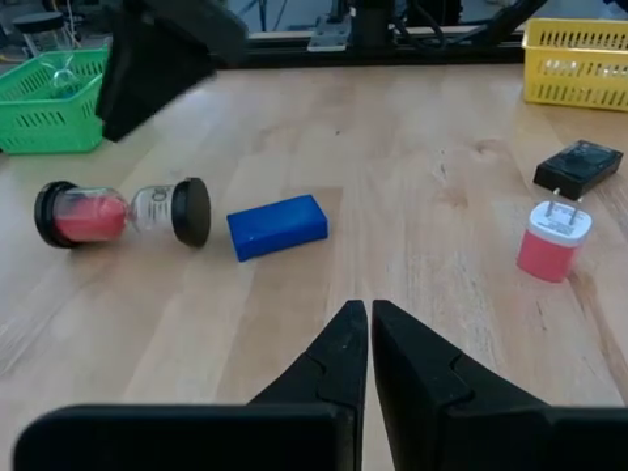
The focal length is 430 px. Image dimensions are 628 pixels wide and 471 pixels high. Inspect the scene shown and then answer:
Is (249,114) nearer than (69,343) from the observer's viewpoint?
No

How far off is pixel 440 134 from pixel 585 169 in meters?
0.129

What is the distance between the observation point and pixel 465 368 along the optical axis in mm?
68

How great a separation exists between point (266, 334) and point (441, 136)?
0.840ft

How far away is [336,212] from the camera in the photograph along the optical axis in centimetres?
30.9

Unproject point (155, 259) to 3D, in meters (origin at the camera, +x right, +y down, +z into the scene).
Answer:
(-0.106, 0.016, 0.284)

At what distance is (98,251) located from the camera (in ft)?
0.968

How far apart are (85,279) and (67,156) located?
194mm

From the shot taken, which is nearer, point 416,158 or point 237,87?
point 416,158

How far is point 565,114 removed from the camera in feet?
1.320

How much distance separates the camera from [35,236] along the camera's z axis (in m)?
0.315

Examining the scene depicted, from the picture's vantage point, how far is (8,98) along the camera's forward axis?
1.400ft

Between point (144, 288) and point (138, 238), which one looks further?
point (138, 238)

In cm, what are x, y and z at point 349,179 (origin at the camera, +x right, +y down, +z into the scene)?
(2.9, -4.5, 34.2)

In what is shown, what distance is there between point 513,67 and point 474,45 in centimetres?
5.5

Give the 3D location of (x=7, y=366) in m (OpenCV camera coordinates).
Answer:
(-0.163, 0.070, 0.226)

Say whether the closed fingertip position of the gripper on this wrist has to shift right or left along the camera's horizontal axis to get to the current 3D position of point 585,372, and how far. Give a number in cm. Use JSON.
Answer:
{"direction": "right", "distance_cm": 11.6}

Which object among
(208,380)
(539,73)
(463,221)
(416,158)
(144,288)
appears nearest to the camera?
(208,380)

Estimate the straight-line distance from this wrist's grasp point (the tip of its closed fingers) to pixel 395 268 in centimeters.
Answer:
15.5

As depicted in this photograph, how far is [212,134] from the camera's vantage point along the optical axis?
1.393 ft

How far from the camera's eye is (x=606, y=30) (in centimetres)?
44.2

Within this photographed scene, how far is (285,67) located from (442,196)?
1.114ft

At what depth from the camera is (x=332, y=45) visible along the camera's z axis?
557 mm

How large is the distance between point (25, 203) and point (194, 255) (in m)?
0.174

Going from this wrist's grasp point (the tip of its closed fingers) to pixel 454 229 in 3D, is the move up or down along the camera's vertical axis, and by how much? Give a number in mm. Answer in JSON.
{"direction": "up", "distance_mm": 24}

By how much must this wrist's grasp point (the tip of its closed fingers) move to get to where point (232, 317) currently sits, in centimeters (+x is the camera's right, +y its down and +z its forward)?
(-5.9, 2.6, 13.1)

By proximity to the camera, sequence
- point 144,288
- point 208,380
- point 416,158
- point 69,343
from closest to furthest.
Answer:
point 208,380 → point 69,343 → point 144,288 → point 416,158
